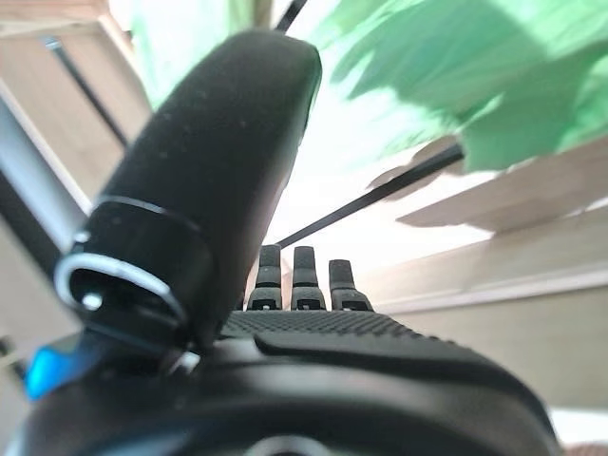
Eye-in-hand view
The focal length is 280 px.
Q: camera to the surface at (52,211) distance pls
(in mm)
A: Approx. 262 millimeters.
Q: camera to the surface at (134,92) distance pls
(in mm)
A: Approx. 303 millimeters.
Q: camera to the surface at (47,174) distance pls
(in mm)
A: Approx. 261 millimeters.
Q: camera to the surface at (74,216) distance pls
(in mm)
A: Approx. 264 millimeters.
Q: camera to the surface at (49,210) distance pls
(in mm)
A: Approx. 262 millimeters.
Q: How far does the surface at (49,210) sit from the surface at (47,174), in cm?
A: Approx. 3.3 centimeters.
